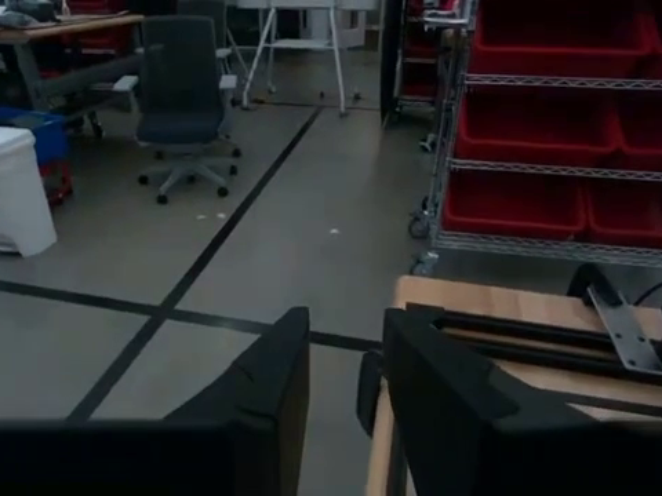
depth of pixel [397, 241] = 247 cm
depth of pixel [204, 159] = 332 cm
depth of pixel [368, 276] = 218 cm
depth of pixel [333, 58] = 562 cm
